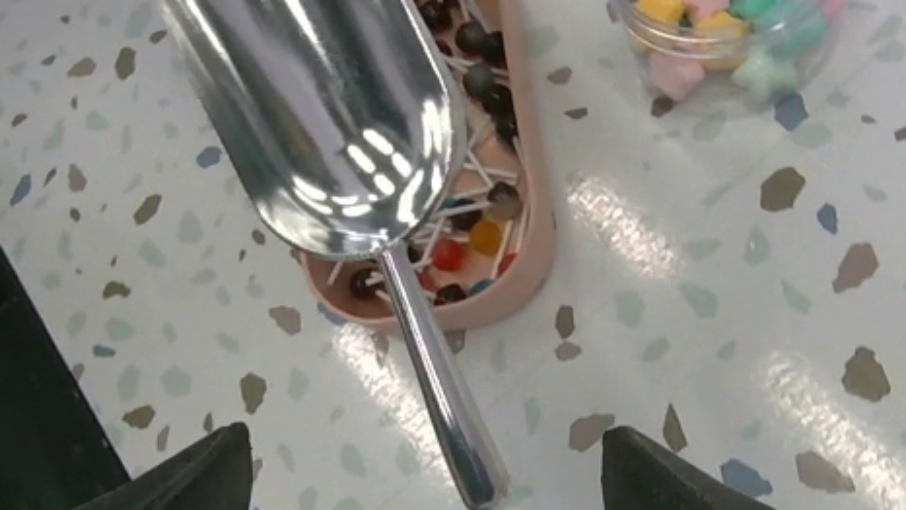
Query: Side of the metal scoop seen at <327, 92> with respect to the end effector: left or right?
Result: Left!
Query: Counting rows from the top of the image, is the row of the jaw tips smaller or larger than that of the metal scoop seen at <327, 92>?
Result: Larger.
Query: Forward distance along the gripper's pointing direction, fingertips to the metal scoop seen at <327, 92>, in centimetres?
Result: About 8.7 centimetres.
